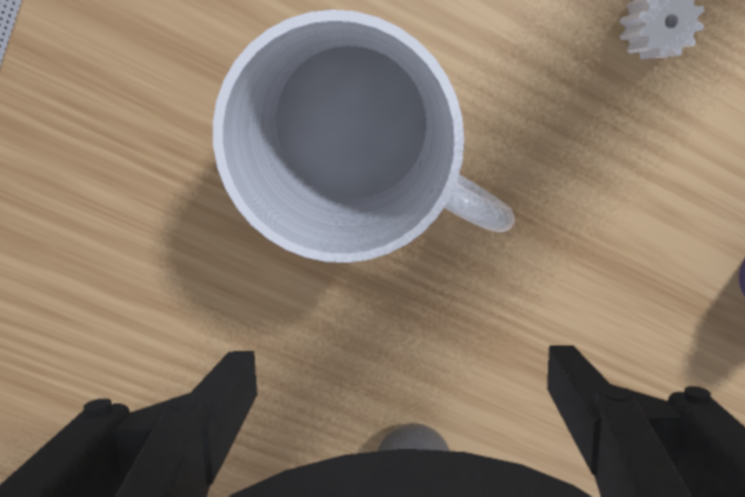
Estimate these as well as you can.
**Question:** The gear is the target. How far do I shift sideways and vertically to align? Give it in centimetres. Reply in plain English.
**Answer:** The move is 12.0 cm right and 9.5 cm up.

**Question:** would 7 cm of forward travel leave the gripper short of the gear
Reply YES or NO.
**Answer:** YES

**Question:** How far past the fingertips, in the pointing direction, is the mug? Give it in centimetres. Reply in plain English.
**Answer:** About 16.8 cm, forward only.

